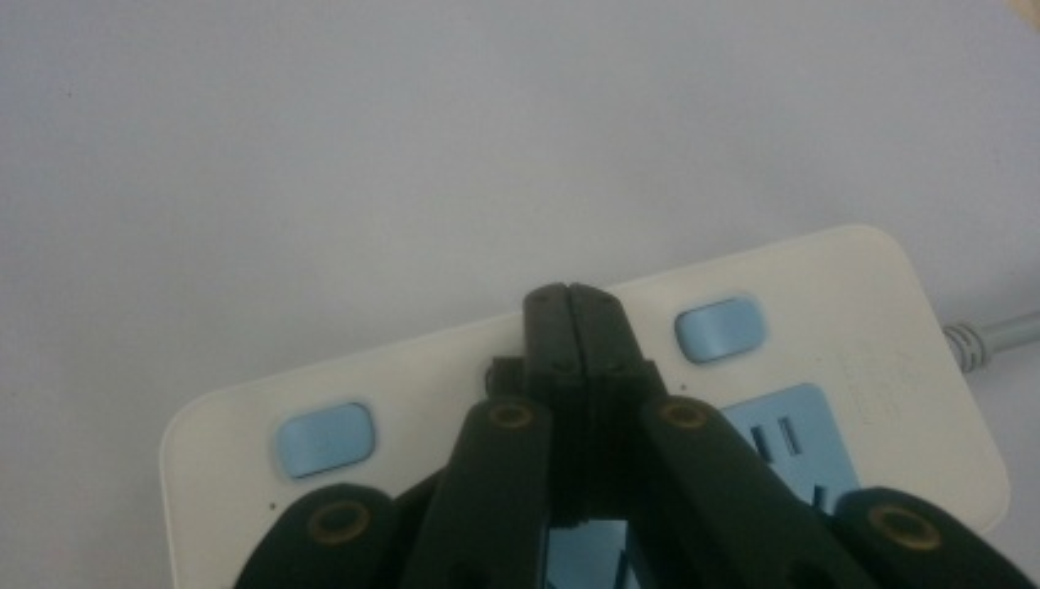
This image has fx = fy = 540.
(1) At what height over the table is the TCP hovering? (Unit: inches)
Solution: 1.2 in
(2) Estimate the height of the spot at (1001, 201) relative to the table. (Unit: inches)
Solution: 0.0 in
